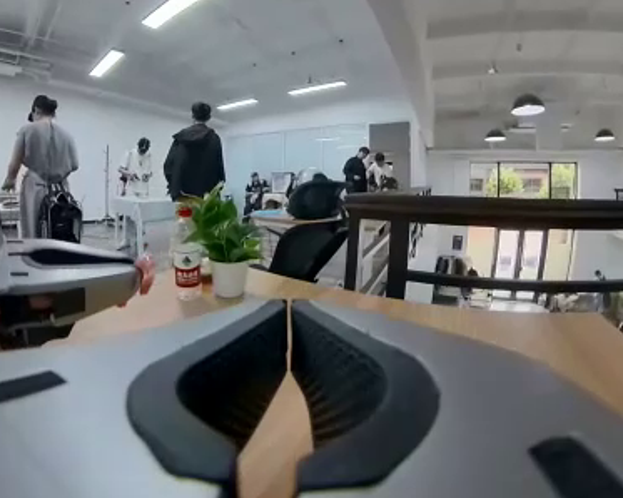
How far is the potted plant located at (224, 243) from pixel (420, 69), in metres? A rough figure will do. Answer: 2.5 m
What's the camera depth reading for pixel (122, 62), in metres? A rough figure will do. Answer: 3.5 m
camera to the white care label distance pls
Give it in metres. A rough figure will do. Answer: Not in the image
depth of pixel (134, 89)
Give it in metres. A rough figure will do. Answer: 4.0 m
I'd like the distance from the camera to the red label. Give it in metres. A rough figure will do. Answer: 0.6 m
